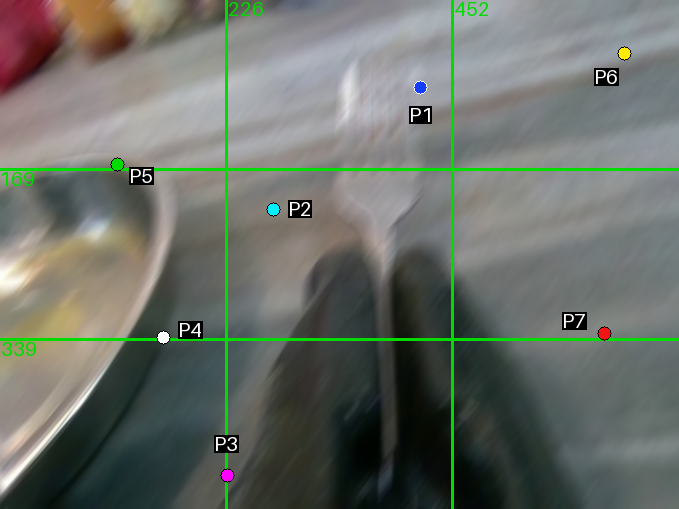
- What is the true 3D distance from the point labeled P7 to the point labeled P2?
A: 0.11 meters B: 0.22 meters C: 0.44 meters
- A: 0.11 meters
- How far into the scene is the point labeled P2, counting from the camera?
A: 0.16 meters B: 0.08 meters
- A: 0.16 meters
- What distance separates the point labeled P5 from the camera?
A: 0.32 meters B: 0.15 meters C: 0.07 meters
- B: 0.15 meters
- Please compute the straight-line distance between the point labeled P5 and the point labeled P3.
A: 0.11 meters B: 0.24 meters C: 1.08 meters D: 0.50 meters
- A: 0.11 meters
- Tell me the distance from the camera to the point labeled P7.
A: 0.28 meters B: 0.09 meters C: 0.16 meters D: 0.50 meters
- B: 0.09 meters
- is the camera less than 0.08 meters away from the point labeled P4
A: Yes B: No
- B: No
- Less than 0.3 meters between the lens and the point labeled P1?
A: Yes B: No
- A: Yes
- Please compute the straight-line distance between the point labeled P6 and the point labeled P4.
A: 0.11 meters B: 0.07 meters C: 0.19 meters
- C: 0.19 meters
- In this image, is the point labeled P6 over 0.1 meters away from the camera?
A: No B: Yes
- B: Yes
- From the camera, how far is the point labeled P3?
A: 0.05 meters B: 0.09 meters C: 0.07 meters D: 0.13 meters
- B: 0.09 meters
